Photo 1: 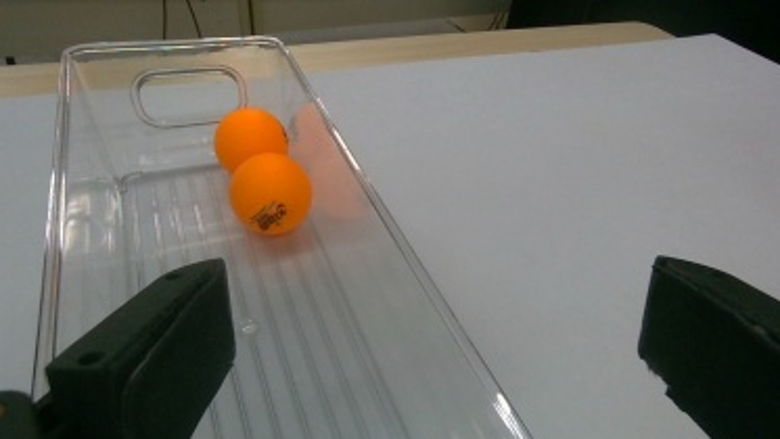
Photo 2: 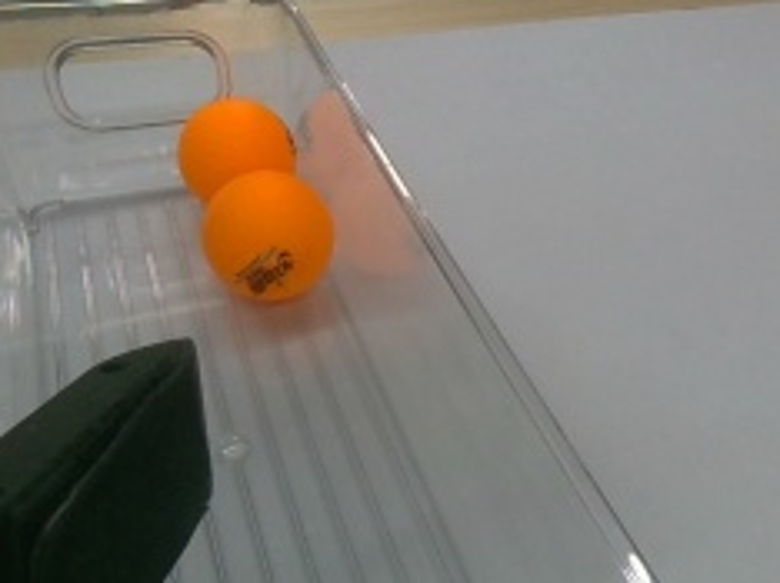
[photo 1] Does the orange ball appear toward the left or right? Left
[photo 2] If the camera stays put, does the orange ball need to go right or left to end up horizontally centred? Right
